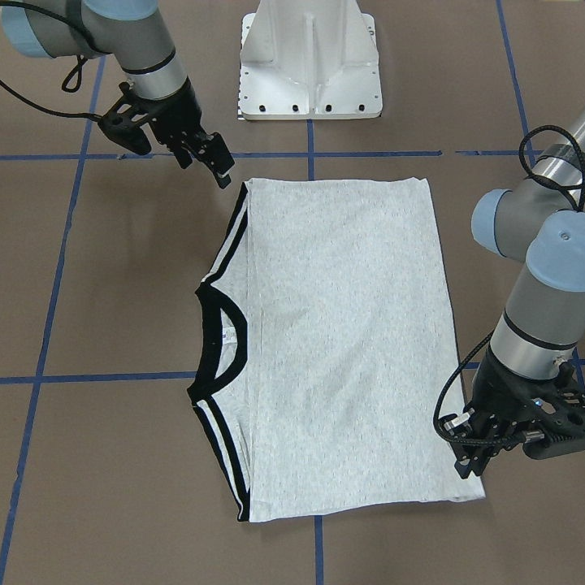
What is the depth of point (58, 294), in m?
0.865
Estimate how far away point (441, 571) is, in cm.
72.8
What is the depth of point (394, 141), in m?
1.018
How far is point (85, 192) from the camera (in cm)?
94.3
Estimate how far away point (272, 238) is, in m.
0.910
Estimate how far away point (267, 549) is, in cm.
72.8
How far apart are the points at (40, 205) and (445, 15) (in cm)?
86.2
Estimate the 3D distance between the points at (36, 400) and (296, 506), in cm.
40.5
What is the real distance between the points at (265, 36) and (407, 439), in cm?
74.2
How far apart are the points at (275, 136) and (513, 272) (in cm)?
48.4
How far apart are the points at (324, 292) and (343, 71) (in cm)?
45.6
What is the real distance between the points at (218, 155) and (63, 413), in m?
0.427
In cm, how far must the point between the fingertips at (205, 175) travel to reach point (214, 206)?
5.9
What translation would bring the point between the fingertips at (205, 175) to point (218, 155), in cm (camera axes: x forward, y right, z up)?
-9.4, 4.4, 0.8
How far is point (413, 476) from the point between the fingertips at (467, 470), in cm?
10.7
